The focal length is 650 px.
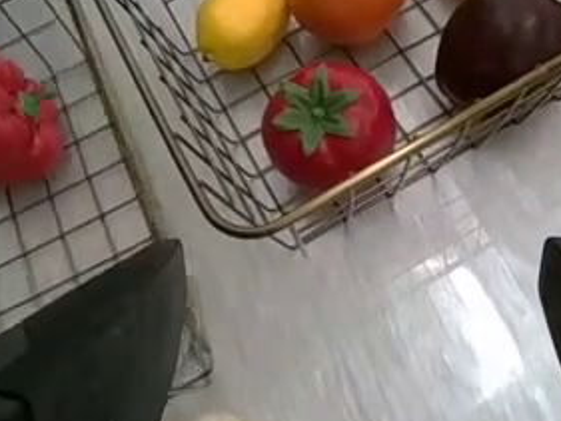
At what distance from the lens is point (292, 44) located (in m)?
0.410

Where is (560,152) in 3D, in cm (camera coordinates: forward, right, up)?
(36.0, 16.0, 3.3)

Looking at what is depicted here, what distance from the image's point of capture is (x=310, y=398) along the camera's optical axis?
1.118ft

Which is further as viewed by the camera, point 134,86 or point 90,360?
point 134,86

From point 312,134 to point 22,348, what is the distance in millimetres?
260

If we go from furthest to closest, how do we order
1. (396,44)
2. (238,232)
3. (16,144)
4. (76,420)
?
1. (396,44)
2. (16,144)
3. (238,232)
4. (76,420)

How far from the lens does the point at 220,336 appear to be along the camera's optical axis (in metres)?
0.360

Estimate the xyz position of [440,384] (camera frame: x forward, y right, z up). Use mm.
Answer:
(332, 81, -88)

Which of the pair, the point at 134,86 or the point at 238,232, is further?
the point at 134,86

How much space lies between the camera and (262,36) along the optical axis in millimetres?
379

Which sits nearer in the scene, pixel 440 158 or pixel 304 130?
pixel 304 130

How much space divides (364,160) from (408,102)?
8.3cm

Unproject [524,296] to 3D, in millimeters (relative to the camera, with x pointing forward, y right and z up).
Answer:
(338, 128, -45)

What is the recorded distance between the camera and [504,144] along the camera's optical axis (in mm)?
368

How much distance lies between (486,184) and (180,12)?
236 mm

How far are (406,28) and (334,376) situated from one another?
21.8 cm

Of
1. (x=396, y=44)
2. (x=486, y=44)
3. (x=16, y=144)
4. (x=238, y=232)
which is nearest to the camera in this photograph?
(x=238, y=232)

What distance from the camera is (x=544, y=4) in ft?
1.037

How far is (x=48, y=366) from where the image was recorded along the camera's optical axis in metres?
0.067

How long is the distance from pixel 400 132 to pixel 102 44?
215mm

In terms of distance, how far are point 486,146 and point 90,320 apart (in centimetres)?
32.9

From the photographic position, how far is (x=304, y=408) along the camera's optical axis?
0.340m

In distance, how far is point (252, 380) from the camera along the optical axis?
0.349 metres
